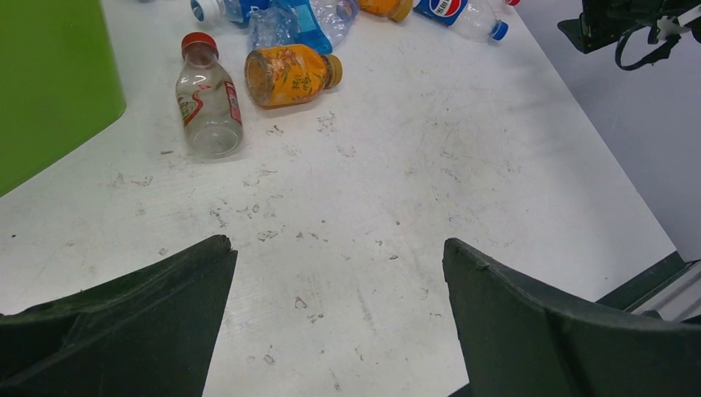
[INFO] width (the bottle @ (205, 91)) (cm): 5.8
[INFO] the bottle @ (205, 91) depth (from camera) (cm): 36.7
